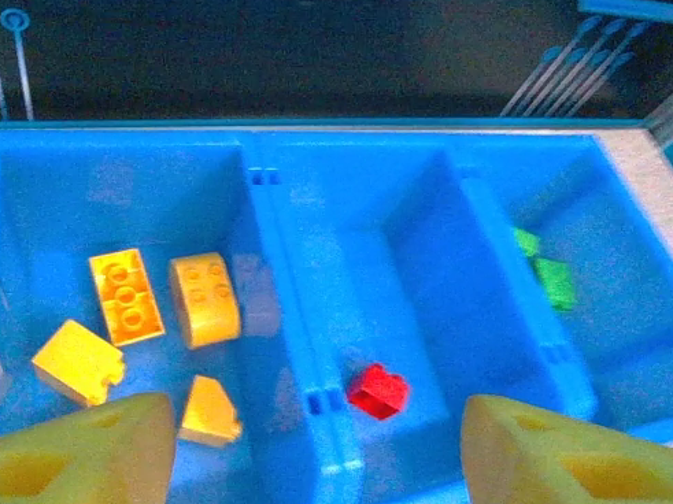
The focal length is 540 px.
Query: Which way should the gripper drift, right or left, to bump into the green brick at (553, 273)?
Result: Right.
Query: If fog creeps into the image from the top edge, which of the yellow brick at (203, 293) or the red lego at (380, 392) is swallowed first?
Result: The yellow brick.
Query: If the robot grabbed the green brick at (553, 273) when it meant to grab the yellow brick at (203, 293), did it err to the left or right?
Result: Right.
Query: To hold on to the yellow brick at (203, 293) with a single half-width crop, which side should I cut away, left or right?
Result: Right.
